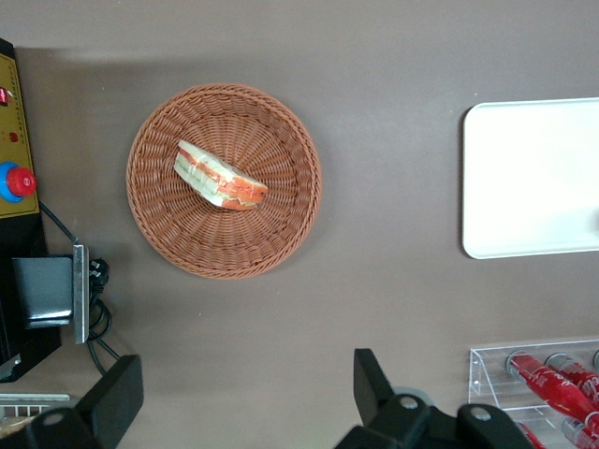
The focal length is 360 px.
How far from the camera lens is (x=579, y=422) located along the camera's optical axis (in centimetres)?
55.1

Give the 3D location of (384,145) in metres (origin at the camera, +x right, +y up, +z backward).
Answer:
(0.137, 0.140, -0.607)

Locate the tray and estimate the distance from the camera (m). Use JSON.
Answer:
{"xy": [533, 201], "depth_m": 0.632}

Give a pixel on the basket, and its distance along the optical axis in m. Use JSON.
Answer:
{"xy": [225, 257], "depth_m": 0.591}

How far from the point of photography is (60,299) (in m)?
0.547

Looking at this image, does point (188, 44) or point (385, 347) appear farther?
point (385, 347)

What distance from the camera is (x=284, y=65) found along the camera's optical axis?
22.82 inches

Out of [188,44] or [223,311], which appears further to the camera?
[223,311]

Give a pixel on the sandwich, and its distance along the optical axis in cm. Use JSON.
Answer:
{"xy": [219, 177], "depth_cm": 48.1}

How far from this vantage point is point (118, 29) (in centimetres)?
55.9

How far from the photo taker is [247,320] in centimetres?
63.7

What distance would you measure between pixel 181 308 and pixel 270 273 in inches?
6.57

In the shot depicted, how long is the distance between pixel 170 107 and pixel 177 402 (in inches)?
20.00

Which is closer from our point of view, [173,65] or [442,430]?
[442,430]

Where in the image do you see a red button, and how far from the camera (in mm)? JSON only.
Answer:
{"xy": [17, 181], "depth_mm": 507}

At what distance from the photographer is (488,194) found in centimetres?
62.5

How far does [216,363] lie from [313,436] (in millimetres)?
230

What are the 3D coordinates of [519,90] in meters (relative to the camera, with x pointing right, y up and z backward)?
(0.366, 0.234, -0.605)

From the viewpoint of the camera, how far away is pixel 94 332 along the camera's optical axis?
0.615 meters

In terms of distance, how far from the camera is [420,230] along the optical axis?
2.071 ft

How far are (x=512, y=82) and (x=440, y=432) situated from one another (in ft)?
2.181
